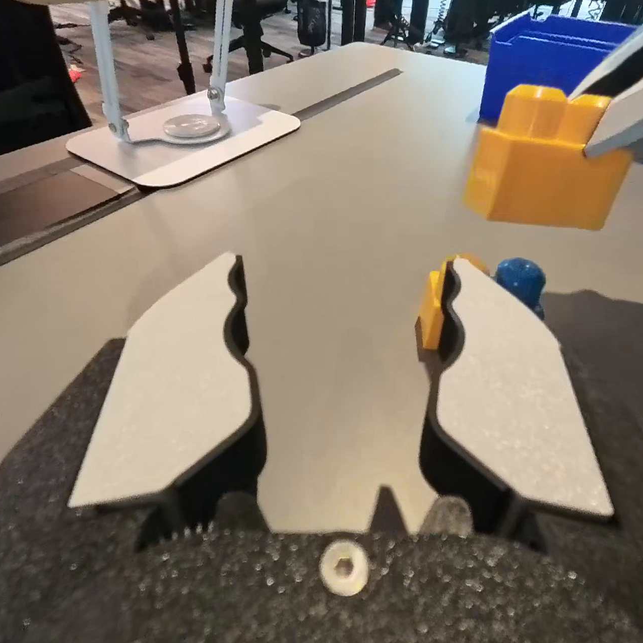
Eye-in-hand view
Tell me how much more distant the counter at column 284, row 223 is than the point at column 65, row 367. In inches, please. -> 4.0 inches
